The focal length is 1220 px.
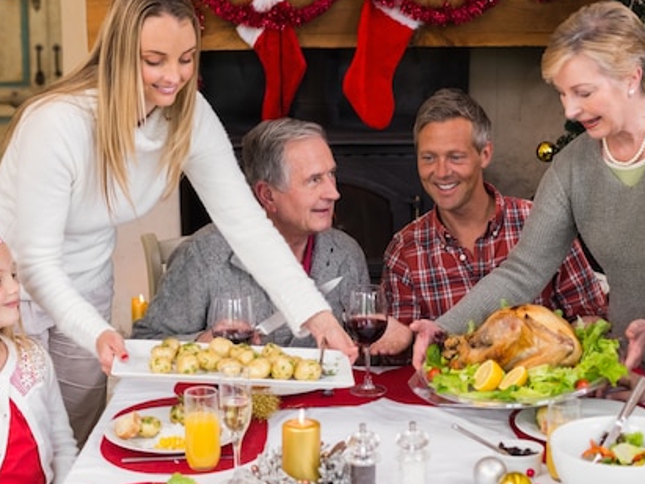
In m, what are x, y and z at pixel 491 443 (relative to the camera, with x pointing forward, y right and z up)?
(1.91, 0.27, -0.32)

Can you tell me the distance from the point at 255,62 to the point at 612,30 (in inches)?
107

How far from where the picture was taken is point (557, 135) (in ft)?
15.7

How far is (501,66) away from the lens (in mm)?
4801

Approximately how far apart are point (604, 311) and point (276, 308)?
0.78 meters

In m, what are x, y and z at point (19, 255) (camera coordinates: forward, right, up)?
(2.25, -0.55, -0.02)

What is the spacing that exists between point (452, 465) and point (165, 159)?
911mm

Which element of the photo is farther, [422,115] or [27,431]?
[422,115]

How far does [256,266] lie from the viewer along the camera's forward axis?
2.48 metres

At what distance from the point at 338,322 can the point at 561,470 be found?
3.16 ft

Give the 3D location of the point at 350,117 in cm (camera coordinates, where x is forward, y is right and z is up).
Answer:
(477, 11, 49)

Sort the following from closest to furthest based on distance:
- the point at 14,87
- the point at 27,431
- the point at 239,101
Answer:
the point at 27,431 < the point at 239,101 < the point at 14,87

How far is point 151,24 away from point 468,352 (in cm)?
82

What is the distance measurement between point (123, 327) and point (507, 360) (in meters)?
3.02

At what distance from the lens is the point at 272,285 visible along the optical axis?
245cm

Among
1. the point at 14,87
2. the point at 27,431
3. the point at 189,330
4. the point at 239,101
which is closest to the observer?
the point at 27,431

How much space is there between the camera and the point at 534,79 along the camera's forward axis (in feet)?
15.7

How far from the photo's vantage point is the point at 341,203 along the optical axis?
473 centimetres

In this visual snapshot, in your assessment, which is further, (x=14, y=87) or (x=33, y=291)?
(x=14, y=87)

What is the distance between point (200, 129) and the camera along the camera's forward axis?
8.10ft

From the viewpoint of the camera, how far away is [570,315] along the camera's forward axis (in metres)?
2.80

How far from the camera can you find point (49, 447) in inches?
85.3

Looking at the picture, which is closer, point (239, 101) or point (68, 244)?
point (68, 244)
